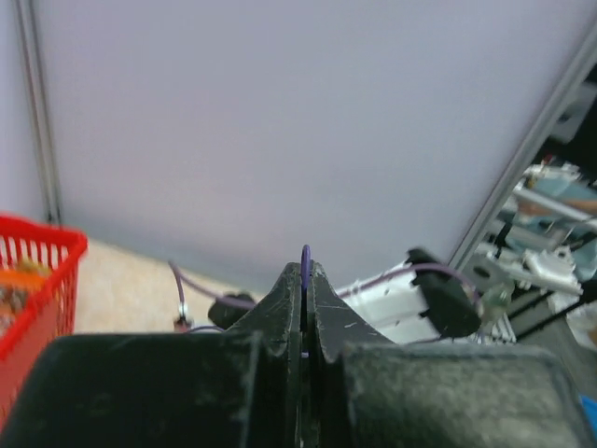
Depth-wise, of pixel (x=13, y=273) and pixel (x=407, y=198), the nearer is pixel (x=13, y=273).
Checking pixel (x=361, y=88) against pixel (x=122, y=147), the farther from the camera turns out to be pixel (x=122, y=147).
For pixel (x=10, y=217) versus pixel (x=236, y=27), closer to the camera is pixel (x=10, y=217).
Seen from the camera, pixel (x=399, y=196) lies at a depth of 793 millimeters.
